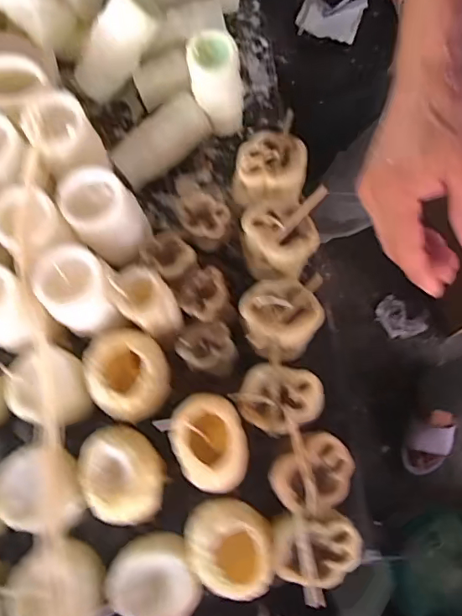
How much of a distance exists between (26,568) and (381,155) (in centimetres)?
42.8

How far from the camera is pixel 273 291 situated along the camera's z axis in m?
0.46

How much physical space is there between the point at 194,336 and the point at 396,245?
210 millimetres

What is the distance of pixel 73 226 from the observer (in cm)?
46.6

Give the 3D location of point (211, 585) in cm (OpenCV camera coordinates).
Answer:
(-1.5, 23.2, 38.3)

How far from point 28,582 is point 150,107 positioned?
50.2 cm

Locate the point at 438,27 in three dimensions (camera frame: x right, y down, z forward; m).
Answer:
(0.130, -0.170, 0.320)

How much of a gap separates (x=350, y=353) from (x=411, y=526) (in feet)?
1.41

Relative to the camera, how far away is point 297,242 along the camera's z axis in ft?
1.57

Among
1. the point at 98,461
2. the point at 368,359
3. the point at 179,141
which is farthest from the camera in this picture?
the point at 368,359

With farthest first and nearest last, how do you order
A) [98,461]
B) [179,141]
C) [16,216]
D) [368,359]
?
[368,359] → [179,141] → [16,216] → [98,461]

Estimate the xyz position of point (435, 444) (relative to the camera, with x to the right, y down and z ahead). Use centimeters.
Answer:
(47.6, 32.1, 107.5)

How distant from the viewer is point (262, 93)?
616mm

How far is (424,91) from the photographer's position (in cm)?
31.8

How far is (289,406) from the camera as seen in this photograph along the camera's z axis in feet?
1.40

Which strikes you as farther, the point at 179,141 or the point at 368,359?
the point at 368,359

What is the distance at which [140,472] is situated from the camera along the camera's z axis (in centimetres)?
42.0

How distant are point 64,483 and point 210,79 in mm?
403

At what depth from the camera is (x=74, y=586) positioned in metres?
0.39

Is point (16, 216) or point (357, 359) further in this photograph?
point (357, 359)

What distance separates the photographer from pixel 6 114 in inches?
19.73

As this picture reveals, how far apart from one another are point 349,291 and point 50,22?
2.807 ft

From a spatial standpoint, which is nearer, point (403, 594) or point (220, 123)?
point (220, 123)
